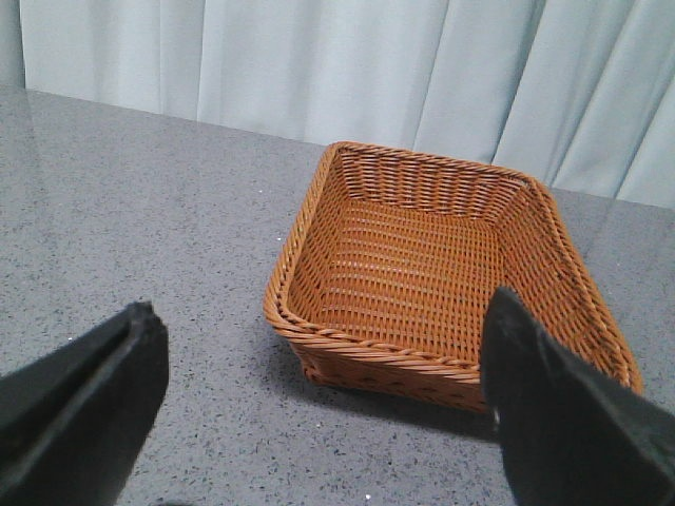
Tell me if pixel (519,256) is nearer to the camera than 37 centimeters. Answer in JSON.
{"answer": false}
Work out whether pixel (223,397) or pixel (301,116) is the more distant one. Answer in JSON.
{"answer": "pixel (301,116)"}
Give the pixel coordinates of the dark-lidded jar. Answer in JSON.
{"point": null}
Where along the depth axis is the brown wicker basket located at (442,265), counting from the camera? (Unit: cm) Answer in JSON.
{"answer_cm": 50.5}
